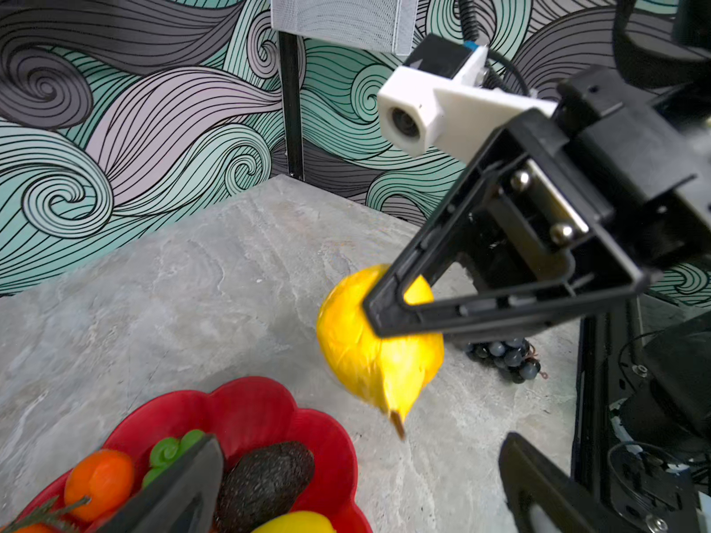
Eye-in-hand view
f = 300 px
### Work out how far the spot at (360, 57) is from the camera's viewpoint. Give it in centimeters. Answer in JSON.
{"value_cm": 62.7}

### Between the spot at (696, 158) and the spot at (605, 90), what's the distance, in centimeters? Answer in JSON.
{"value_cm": 3.0}

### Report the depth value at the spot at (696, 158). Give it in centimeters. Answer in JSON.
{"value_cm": 8.2}

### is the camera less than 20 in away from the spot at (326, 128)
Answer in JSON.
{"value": false}

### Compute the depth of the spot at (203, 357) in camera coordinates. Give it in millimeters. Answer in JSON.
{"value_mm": 376}

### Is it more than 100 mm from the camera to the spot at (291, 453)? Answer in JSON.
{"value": true}

